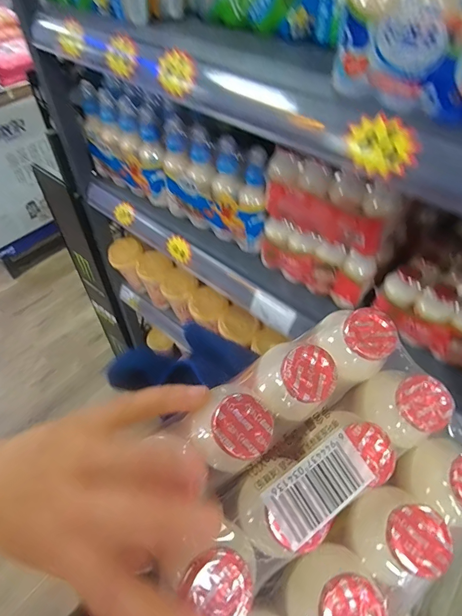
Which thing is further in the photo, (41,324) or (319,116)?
(41,324)

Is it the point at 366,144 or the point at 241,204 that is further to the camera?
the point at 241,204

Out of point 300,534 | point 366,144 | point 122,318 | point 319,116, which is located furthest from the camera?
point 122,318

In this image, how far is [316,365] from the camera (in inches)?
7.13

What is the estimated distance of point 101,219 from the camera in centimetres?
82.4

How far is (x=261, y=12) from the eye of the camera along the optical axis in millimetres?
433

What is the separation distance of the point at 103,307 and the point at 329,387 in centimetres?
105.3

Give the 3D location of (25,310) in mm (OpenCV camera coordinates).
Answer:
(-1108, 15, 1952)

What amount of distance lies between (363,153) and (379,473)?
258mm

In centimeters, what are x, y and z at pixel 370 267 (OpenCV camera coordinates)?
(18.5, -5.4, 48.1)

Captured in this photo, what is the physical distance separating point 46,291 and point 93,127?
1591 millimetres

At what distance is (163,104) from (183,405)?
0.58 metres

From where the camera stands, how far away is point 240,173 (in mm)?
522

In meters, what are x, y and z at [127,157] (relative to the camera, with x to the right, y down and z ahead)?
(-0.186, -0.270, 0.650)

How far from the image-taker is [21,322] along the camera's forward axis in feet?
6.21

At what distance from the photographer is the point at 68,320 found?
188.7cm

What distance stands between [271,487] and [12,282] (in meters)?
2.28

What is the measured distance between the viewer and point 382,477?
0.546 feet

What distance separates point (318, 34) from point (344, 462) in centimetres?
45.7

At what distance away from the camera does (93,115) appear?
0.66 meters

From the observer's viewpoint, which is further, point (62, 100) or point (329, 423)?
point (62, 100)

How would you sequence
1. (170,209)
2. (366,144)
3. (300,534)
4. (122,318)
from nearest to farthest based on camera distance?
(300,534) → (366,144) → (170,209) → (122,318)

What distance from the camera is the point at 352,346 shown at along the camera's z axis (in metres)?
0.19
